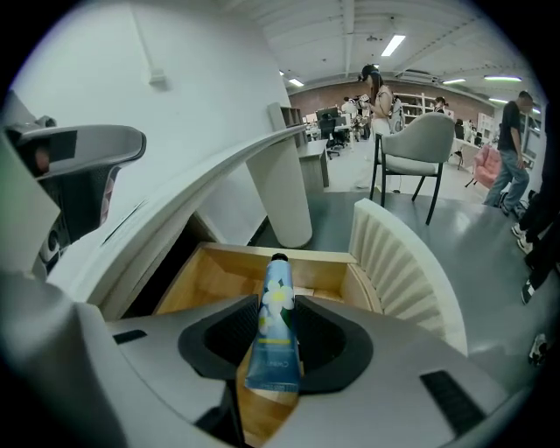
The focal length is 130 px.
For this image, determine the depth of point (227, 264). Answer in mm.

approx. 261 millimeters

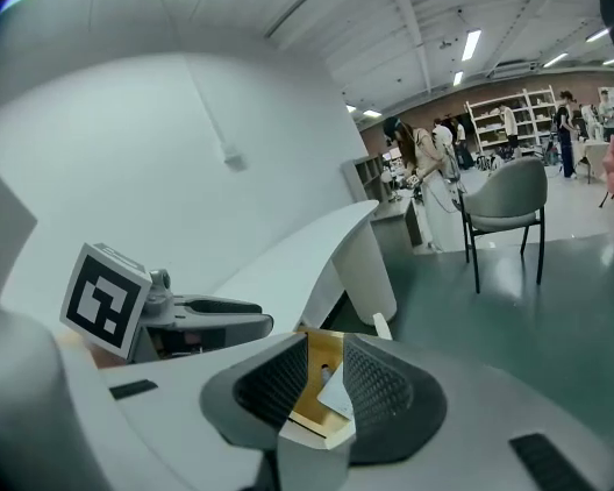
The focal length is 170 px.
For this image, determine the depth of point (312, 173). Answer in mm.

approx. 1337 millimeters

